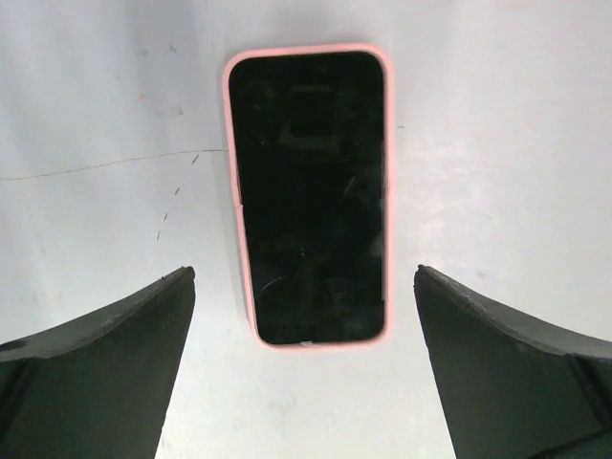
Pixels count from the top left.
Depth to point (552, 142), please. 17.8 cm
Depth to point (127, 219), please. 19.3 cm
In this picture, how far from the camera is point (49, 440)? 6.7 cm
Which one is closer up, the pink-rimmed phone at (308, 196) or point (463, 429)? point (463, 429)
